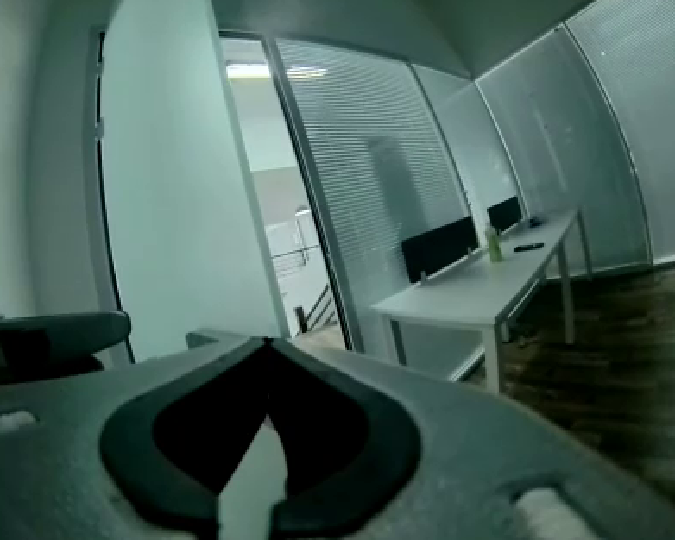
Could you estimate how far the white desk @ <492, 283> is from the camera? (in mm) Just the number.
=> 1074
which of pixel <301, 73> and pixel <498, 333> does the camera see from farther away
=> pixel <301, 73>
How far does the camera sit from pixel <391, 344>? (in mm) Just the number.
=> 1241
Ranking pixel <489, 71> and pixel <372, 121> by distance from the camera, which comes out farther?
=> pixel <489, 71>
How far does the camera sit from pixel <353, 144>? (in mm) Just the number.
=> 1284
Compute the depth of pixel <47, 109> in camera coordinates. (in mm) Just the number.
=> 445
